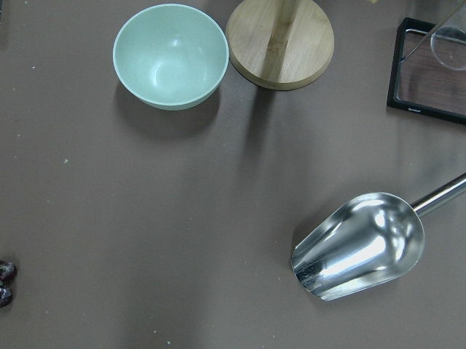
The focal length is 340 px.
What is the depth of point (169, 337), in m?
0.375
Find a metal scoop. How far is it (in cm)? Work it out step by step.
Pixel: (369, 243)
Endpoints: (369, 193), (398, 276)
Span in the image = √((398 − 369)² + (276 − 193)²) = 88 px
Actual span ≈ 9.6 cm
Distance from the camera = focal length × actual span / span in the image = 340 × 9.6 / 88 = 37.1 cm
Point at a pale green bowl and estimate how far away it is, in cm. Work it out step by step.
Pixel: (170, 49)
Endpoints: (133, 93), (209, 17)
Span in the image = √((209 − 133)² + (93 − 17)²) = 107 px
Actual span ≈ 13.1 cm
Distance from the camera = focal length × actual span / span in the image = 340 × 13.1 / 107 = 41.6 cm
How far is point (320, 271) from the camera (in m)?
0.384
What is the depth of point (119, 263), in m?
0.390
